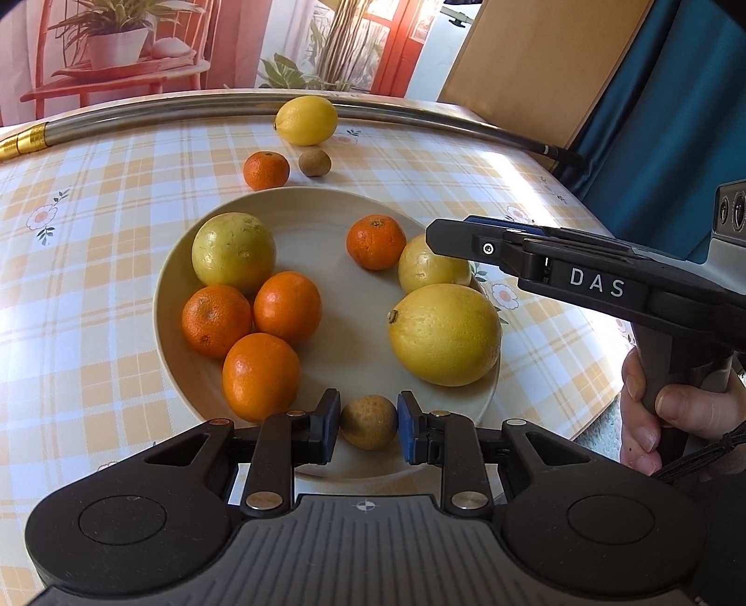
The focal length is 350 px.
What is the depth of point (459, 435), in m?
0.088
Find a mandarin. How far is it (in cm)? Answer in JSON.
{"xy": [266, 170], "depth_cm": 24.1}
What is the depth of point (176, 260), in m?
0.167
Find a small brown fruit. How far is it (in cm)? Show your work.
Location: (369, 428)
Opposite edges: (368, 395), (368, 451)
Size in the image = 451 - 395 = 56 px
Real size ≈ 2.3 cm
Depth = focal length · real size / size in the image = 350 · 2.3 / 56 = 14.4 cm
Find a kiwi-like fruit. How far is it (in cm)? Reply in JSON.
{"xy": [315, 162], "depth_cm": 27.9}
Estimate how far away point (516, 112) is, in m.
0.614
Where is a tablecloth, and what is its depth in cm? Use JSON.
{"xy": [117, 196], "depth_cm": 21.4}
